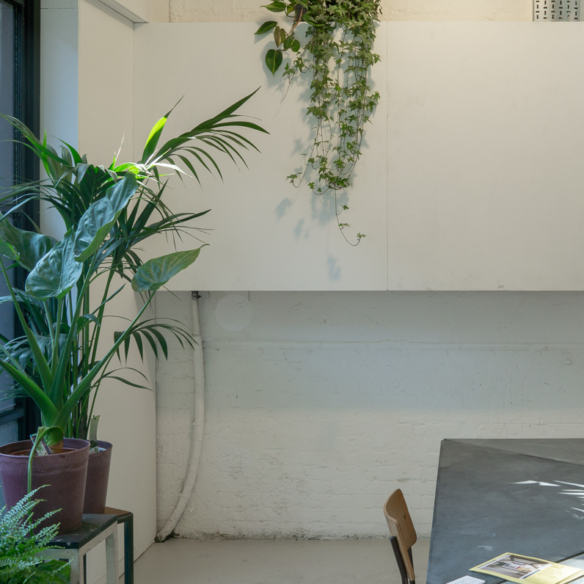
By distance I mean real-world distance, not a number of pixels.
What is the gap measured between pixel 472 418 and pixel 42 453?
2.61 metres

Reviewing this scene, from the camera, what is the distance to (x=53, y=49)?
309cm

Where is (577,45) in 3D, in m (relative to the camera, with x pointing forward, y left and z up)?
(3.49, -1.48, 1.28)

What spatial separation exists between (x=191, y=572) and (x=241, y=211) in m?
1.92

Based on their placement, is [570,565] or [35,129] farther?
[35,129]

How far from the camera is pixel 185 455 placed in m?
4.15

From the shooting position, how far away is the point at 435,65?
353 centimetres

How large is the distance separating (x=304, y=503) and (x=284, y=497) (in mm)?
129

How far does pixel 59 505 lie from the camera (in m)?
2.24

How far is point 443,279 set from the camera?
11.8ft

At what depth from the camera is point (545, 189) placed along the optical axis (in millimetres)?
3526

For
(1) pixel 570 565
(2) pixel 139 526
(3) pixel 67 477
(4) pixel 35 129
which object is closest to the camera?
(1) pixel 570 565

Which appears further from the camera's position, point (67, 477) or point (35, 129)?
point (35, 129)

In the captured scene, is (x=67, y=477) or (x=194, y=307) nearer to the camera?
(x=67, y=477)

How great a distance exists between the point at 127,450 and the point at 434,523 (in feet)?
6.77

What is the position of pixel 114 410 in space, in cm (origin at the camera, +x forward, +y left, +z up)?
(343, 89, -59)

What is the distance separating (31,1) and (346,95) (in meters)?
1.56

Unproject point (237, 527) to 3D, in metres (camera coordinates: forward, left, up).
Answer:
(4.10, 0.33, -1.41)

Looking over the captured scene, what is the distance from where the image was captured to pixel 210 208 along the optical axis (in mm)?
3627

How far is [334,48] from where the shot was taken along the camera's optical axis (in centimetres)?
355

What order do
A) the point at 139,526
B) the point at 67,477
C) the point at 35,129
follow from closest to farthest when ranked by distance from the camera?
1. the point at 67,477
2. the point at 35,129
3. the point at 139,526

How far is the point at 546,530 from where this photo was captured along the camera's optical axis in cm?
197

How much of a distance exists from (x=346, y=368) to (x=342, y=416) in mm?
287
